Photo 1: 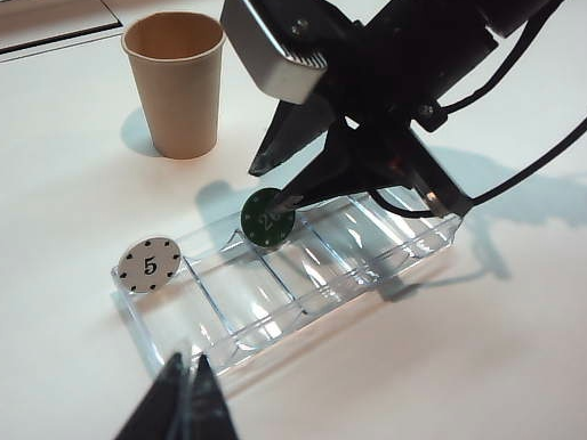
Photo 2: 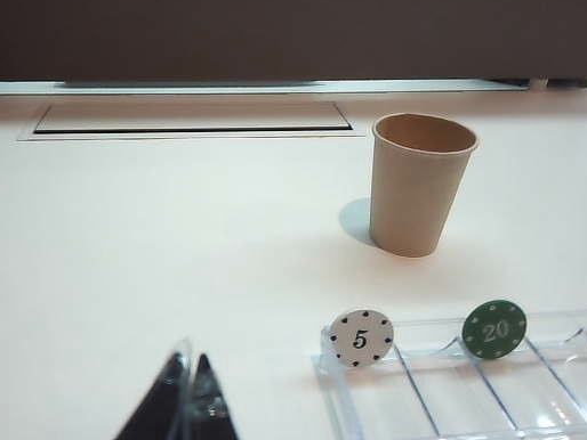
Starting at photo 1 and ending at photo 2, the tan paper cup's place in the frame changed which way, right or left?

right

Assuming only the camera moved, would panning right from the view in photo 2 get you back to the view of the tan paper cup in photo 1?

yes

